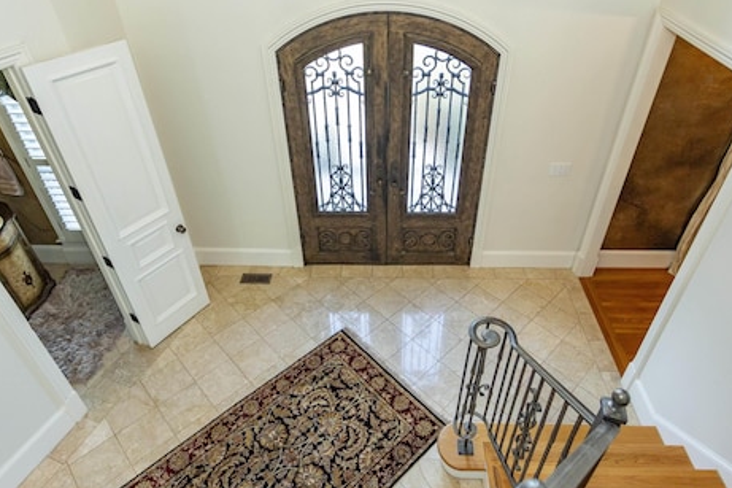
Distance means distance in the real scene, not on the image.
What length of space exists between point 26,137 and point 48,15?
1.50m

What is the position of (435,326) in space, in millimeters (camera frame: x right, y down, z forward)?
(602, 692, 4030)

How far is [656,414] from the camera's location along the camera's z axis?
10.1 feet

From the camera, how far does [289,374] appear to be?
12.2 ft

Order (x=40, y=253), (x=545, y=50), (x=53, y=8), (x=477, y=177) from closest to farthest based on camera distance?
(x=53, y=8), (x=545, y=50), (x=477, y=177), (x=40, y=253)

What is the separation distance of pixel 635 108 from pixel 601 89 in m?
0.30

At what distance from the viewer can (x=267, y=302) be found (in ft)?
14.2

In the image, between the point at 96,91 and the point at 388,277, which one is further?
the point at 388,277

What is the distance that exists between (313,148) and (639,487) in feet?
10.3

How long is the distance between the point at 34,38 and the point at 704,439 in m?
4.44

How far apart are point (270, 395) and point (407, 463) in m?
1.11

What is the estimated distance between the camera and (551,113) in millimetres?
3618

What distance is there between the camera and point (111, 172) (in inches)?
128

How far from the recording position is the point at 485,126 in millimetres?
3715

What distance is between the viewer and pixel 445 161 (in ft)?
13.1

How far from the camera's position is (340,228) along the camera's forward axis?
14.5 ft

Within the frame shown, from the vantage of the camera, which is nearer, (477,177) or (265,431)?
(265,431)

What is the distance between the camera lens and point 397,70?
351 cm

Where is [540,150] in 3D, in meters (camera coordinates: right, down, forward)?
(1.46, -0.78, 3.82)

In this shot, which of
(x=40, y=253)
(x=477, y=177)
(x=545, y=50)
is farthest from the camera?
(x=40, y=253)

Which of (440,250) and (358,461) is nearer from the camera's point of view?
(358,461)

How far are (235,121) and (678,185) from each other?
3874 millimetres

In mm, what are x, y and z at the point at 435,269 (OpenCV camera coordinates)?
(687, 238, 4571)
